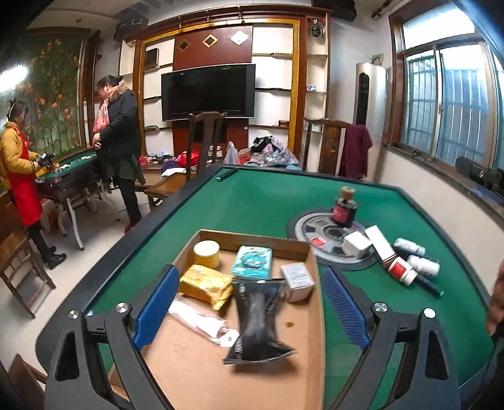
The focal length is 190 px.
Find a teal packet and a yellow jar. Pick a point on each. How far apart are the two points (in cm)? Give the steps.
Teal packet: pixel (253, 260), depth ≈ 29.7 cm
Yellow jar: pixel (207, 253), depth ≈ 28.9 cm
Difference across the image ≈ 7.2 cm
Depth difference = 29.7 - 28.9 = 0.8 cm
Total distance = √(difference across the image² + depth difference²) = √(7.2² + 0.8²) = 7.2 cm
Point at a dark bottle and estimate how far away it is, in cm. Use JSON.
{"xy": [343, 208], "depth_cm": 41.3}
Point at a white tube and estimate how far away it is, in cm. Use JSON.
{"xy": [383, 246], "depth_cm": 31.4}
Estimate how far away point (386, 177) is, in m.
1.734
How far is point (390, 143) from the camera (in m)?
1.618
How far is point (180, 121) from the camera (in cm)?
228.3
